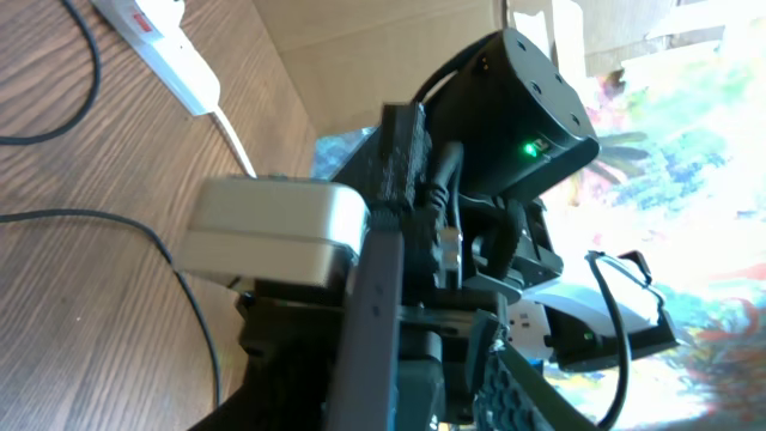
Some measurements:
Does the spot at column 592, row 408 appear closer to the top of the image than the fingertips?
No.
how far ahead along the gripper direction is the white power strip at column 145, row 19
Roughly 33.7 centimetres ahead of the tips.
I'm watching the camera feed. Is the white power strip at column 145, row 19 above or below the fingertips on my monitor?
In the photo, the white power strip at column 145, row 19 is above the fingertips.
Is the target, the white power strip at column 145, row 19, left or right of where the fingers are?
Should be left.
